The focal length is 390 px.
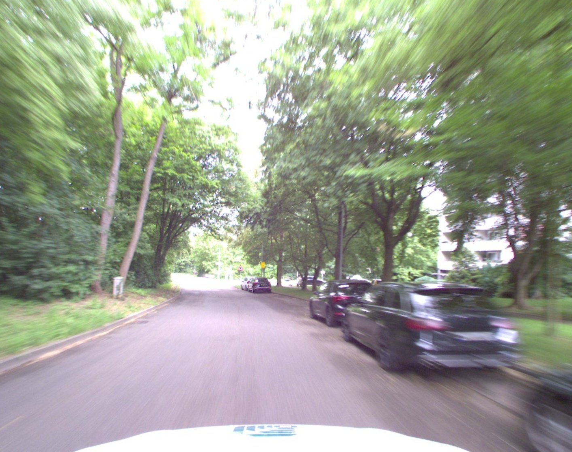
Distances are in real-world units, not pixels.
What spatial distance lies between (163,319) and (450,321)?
11.2 metres

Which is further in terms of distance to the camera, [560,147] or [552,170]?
[552,170]

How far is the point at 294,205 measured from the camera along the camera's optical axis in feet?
101

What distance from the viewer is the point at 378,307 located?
7.19 meters

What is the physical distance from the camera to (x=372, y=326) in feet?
23.4

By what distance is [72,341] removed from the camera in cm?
871

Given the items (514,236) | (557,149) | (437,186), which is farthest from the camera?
(514,236)

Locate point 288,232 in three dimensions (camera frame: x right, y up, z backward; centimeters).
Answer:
(16, -75, -4063)

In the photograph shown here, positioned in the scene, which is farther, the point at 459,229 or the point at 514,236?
the point at 459,229

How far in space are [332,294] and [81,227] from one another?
1028 centimetres

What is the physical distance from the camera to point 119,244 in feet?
76.1

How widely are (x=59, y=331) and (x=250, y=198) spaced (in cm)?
2534

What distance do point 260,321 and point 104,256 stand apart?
938 cm

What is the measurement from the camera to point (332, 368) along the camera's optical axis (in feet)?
20.9

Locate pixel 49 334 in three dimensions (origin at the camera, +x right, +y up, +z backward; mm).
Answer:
(-5477, -2470, -8503)

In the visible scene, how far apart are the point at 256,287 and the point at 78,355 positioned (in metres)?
28.7

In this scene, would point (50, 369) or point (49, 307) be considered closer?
point (50, 369)

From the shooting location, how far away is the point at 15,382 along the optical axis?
17.9ft

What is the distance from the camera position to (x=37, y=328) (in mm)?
8897

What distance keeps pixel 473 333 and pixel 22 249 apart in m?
13.4

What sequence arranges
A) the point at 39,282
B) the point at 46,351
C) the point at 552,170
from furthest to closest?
the point at 39,282 → the point at 552,170 → the point at 46,351

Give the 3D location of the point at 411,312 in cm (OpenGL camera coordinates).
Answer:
(186, -129, -589)

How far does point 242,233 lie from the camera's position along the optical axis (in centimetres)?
4665
